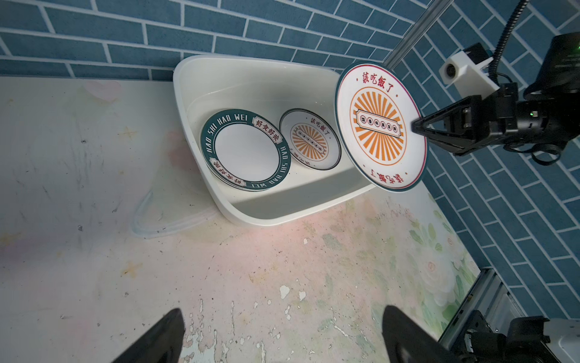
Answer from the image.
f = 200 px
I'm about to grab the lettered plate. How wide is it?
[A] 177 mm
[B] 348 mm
A
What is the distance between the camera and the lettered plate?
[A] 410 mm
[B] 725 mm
A
